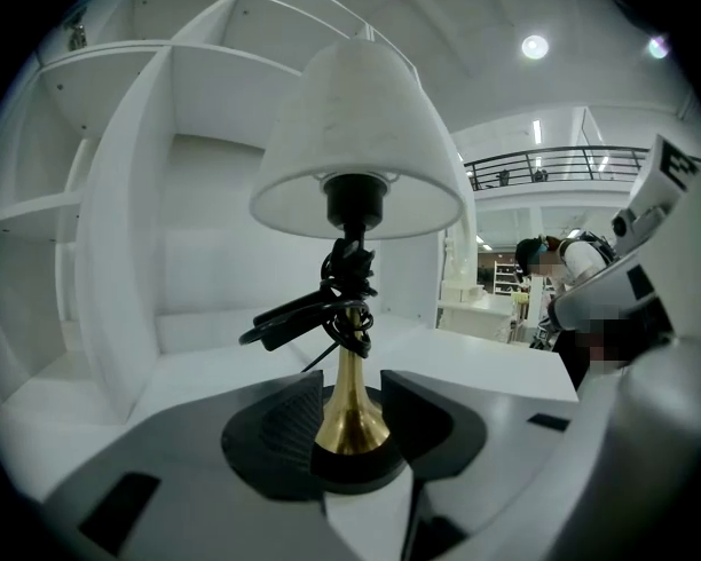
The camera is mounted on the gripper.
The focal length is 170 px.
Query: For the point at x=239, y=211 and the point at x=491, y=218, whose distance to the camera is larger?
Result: the point at x=491, y=218
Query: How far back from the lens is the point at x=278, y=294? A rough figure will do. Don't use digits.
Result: forty-three centimetres
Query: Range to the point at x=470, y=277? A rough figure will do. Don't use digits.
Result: one hundred thirty-nine centimetres
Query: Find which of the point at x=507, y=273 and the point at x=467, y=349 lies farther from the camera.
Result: the point at x=507, y=273
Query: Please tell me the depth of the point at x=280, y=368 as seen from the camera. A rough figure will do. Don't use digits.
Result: twenty-seven centimetres
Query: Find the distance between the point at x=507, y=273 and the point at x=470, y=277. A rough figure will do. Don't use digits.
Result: four hundred twenty-two centimetres
